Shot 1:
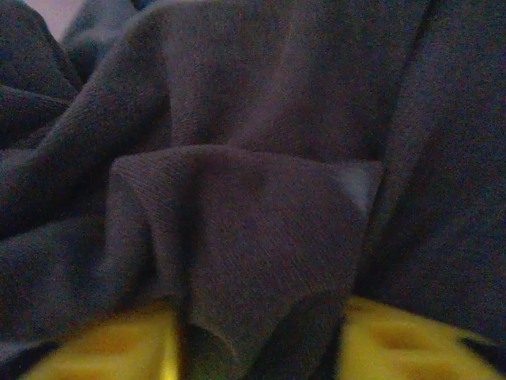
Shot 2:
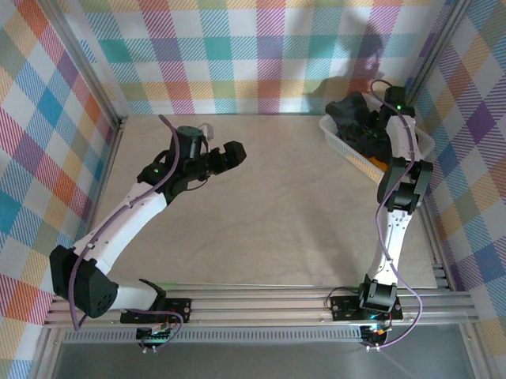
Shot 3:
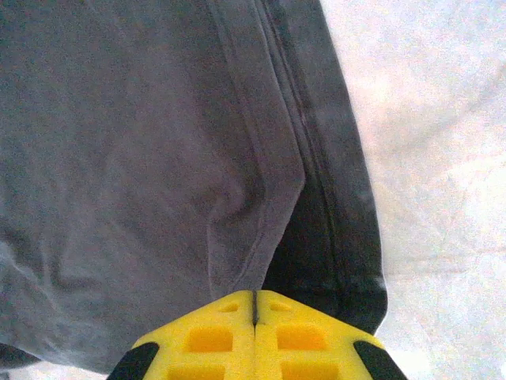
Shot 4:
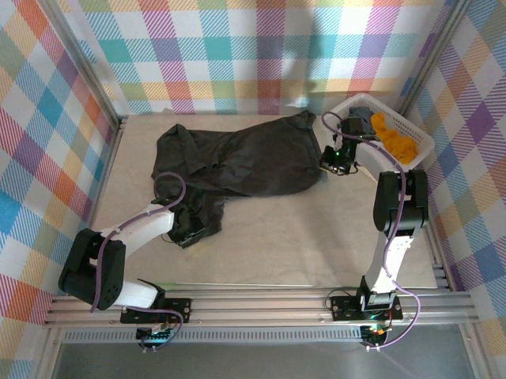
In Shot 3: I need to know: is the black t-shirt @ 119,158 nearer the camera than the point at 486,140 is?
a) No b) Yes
a
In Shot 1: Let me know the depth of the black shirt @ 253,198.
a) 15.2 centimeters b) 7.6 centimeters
b
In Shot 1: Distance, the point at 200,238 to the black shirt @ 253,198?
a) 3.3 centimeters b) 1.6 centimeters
b
